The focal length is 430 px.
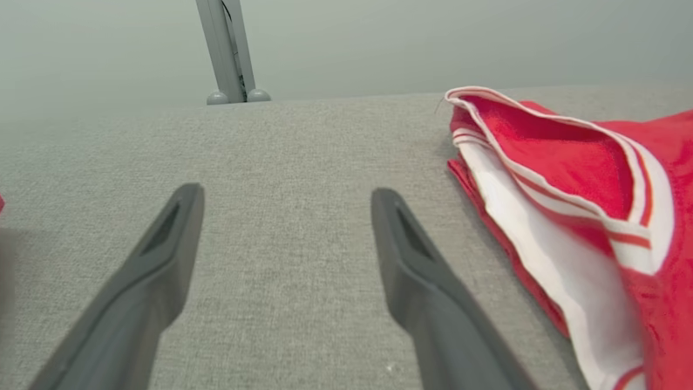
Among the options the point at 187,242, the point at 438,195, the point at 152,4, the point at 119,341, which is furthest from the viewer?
the point at 152,4

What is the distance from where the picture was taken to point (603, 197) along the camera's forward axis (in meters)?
0.23

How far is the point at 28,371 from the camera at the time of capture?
0.609 feet

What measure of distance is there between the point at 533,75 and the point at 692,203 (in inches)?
19.82

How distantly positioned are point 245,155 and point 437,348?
0.864ft

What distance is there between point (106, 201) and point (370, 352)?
206 mm

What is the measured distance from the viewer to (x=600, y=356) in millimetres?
179

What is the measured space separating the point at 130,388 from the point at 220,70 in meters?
0.68

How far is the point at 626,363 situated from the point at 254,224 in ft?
0.60

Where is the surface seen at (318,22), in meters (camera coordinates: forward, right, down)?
(0.618, -0.042, -0.255)

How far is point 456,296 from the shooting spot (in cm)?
8.0

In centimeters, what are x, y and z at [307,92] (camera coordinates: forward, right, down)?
(69.0, -6.5, -16.9)

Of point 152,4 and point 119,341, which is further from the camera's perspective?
point 152,4

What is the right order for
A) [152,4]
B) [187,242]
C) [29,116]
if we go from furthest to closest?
[29,116] → [152,4] → [187,242]

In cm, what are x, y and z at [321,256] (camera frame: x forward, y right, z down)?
(23.2, -1.4, 3.3)

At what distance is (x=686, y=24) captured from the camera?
615 mm

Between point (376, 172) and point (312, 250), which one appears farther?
point (376, 172)

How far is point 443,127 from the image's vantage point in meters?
0.34

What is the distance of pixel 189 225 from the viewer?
0.09m

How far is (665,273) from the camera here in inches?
7.41

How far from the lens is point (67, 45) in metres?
0.64

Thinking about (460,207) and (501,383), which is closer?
(501,383)

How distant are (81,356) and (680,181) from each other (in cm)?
25.9
